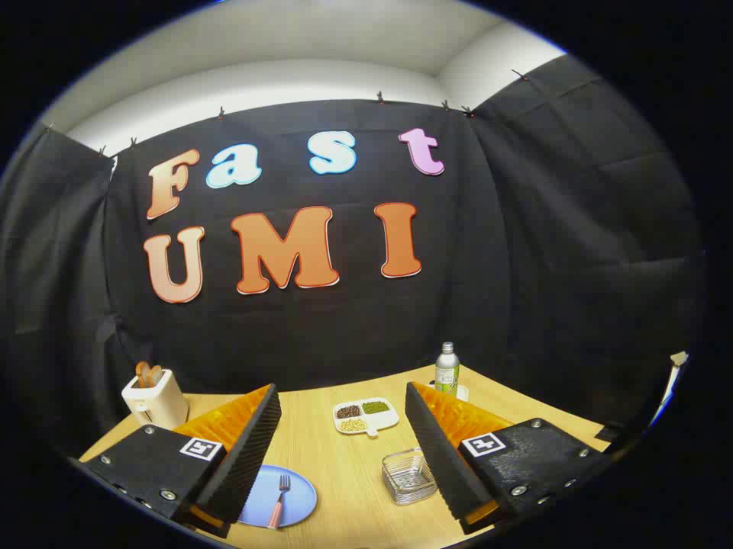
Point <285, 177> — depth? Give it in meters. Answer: About 0.813 meters.
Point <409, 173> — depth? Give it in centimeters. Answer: Looks like 91.5 centimeters.
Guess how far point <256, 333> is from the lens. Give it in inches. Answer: I'd estimate 30.9 inches.
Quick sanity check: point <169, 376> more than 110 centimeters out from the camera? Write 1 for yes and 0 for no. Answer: 0
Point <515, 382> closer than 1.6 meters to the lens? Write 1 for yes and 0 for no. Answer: 1
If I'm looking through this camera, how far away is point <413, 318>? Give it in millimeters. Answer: The camera is 904 millimeters from point <413, 318>.
